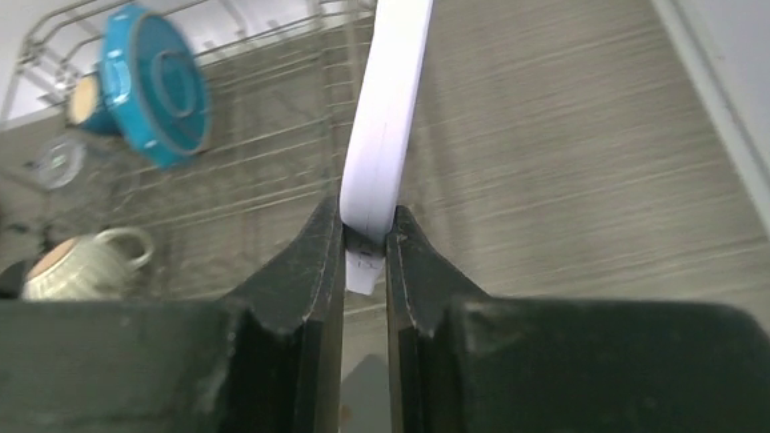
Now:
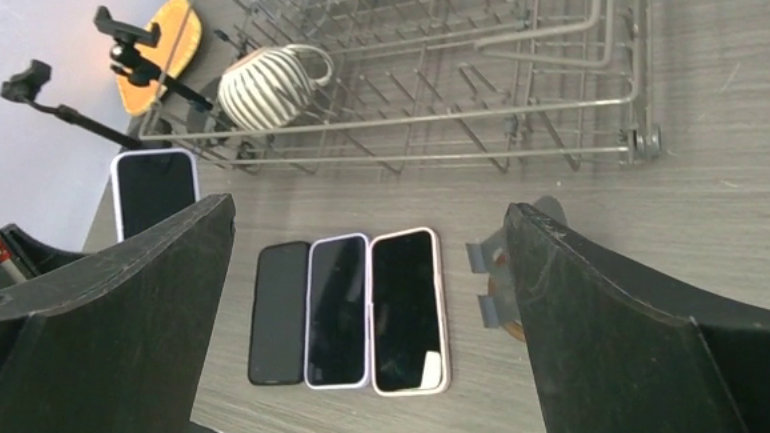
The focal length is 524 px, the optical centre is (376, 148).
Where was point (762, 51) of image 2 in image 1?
[506, 182]
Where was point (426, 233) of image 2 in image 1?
hidden
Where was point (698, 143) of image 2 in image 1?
[479, 263]
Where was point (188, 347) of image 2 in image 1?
on the gripper
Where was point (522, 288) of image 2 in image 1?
on the gripper
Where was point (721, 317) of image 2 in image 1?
on the gripper
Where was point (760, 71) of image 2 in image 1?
[508, 198]
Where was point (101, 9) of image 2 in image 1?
out of view
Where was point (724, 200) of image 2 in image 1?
hidden
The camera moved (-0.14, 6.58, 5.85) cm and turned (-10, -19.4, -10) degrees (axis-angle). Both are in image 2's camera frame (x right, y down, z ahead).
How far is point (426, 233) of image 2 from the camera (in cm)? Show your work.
Same point in image 1: hidden, so can't triangulate
Estimated depth ≈ 51.2 cm
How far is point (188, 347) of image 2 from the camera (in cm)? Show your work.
Same point in image 1: it moves with the camera, so can't triangulate
Estimated depth ≈ 11.5 cm
